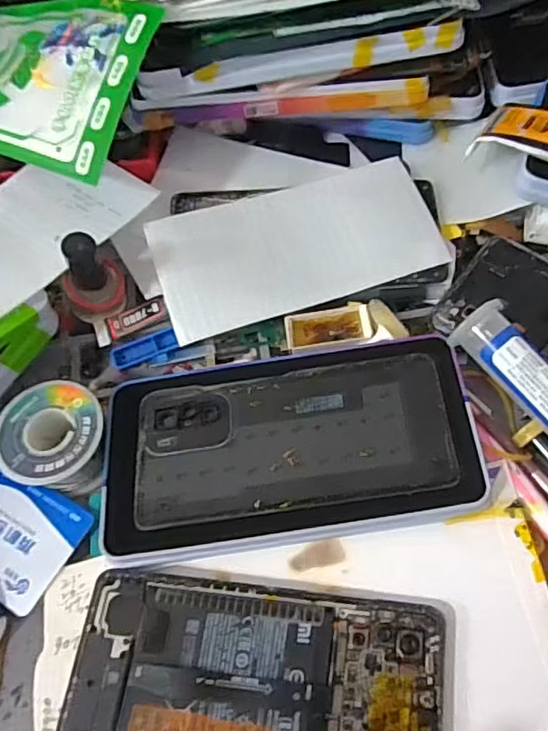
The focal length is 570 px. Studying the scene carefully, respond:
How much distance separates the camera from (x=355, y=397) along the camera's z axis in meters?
0.30

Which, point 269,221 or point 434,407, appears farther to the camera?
point 269,221

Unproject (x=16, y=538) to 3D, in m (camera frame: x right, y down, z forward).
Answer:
(-0.127, 0.087, 0.302)

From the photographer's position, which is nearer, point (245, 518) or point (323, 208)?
point (245, 518)

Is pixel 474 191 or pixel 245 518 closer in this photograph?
pixel 245 518

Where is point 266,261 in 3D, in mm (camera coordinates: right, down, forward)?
(-3, -60, 333)

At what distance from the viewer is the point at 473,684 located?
0.24m

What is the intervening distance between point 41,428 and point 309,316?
15.1 cm

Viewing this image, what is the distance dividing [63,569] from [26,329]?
12.6 cm

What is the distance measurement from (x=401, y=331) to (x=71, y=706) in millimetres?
236

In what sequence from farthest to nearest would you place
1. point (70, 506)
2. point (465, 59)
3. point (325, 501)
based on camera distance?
point (465, 59) > point (70, 506) > point (325, 501)

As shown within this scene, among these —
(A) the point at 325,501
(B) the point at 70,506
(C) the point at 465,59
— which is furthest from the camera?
(C) the point at 465,59

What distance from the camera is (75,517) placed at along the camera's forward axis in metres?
0.30

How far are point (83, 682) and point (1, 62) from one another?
13.22 inches

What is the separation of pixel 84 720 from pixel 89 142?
275mm

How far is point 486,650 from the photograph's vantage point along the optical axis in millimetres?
248

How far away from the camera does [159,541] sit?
0.926 feet

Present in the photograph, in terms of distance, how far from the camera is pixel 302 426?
0.30m

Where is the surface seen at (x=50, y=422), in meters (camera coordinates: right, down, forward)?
(-0.111, 0.029, 0.303)

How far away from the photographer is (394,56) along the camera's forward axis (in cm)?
32.3

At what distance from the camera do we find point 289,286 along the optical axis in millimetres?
326

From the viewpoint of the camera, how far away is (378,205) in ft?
1.13

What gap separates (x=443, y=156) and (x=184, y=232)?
0.579 feet
